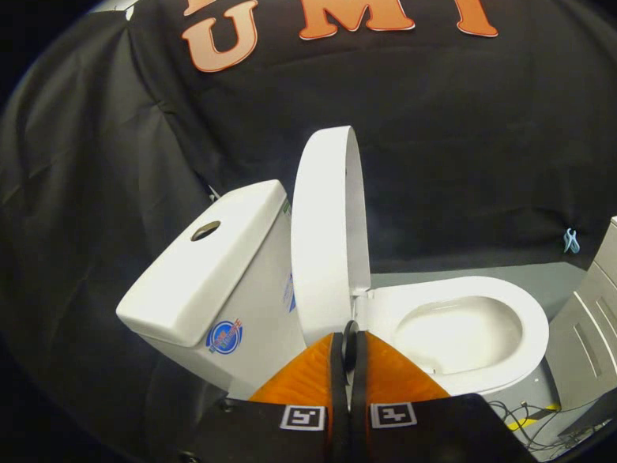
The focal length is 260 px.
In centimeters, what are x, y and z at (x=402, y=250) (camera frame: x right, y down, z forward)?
(45.0, 10.8, 118.6)

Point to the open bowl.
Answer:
(460, 333)

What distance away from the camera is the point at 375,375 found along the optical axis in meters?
0.092

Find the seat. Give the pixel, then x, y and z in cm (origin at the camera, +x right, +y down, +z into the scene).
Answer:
[532,325], at (43.0, 22.0, 33.3)

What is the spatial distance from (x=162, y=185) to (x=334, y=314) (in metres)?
1.013

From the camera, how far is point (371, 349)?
0.379 feet

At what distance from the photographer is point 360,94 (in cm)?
76.0

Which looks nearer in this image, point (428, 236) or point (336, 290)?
point (336, 290)

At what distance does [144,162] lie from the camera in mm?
841

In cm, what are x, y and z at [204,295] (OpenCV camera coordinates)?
(-11.4, 7.6, 25.4)

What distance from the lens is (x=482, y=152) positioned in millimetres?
762

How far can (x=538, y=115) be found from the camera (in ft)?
1.895

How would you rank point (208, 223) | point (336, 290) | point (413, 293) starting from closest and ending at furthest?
point (336, 290) < point (208, 223) < point (413, 293)

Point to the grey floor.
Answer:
(532, 277)

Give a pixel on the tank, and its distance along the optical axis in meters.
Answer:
(207, 270), 0.273 meters

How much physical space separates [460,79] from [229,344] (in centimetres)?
101.7

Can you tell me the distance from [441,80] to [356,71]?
0.292 m

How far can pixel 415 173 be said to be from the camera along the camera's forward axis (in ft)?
2.965

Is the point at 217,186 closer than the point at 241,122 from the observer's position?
No

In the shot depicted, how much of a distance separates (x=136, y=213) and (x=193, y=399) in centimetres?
84.4

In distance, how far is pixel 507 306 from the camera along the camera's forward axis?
1.333 feet
